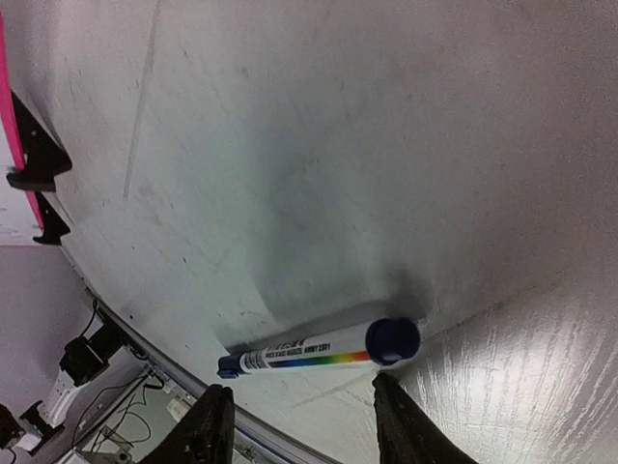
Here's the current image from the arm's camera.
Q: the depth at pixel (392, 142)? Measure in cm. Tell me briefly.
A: 4.8 cm from the camera.
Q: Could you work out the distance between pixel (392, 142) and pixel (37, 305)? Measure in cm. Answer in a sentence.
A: My estimate is 91.0 cm.
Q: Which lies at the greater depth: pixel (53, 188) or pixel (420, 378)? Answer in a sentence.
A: Pixel (53, 188) is deeper.
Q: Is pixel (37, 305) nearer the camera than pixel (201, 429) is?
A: no
